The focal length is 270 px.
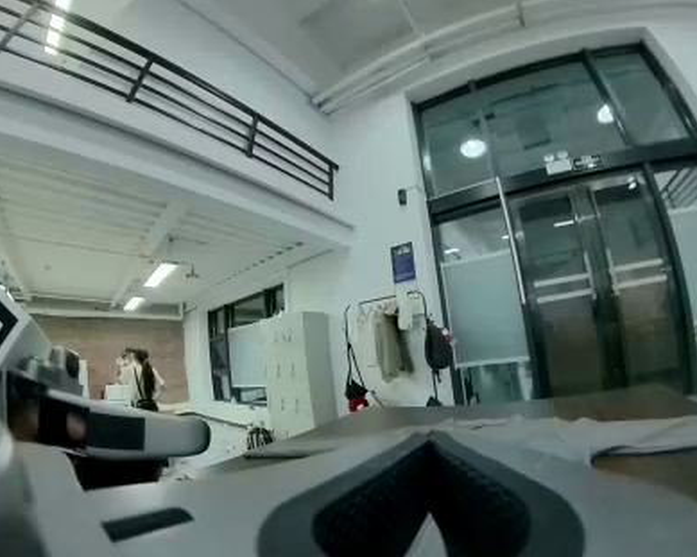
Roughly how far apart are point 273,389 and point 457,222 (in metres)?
3.249

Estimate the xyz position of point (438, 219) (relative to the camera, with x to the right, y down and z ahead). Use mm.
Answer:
(1083, -756, 3211)

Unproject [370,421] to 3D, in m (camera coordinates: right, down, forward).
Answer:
(0.058, 0.516, 0.907)

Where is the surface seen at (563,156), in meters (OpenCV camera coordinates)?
(2.198, -1.402, 2.189)

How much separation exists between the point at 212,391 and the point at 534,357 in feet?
22.903

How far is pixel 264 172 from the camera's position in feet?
8.630

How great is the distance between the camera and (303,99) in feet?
12.775

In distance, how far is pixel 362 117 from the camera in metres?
3.901

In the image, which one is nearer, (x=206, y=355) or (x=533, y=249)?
(x=533, y=249)

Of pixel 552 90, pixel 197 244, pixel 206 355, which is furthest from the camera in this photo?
pixel 206 355

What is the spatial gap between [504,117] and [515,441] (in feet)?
12.479

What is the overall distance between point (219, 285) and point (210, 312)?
4.394 feet

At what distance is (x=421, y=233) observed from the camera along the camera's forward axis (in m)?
2.973

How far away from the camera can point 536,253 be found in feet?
7.765

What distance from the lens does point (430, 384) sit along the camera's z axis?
262.8 cm

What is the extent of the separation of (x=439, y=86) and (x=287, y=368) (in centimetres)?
439.3

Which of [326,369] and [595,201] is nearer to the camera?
[595,201]

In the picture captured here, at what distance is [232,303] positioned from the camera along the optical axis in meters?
6.203

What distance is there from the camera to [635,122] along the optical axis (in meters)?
1.763

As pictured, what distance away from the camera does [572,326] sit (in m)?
2.026

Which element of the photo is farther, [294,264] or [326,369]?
[294,264]

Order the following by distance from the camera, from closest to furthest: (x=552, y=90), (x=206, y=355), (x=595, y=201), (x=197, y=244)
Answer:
(x=595, y=201)
(x=552, y=90)
(x=197, y=244)
(x=206, y=355)

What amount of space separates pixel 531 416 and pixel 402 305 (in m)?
2.126
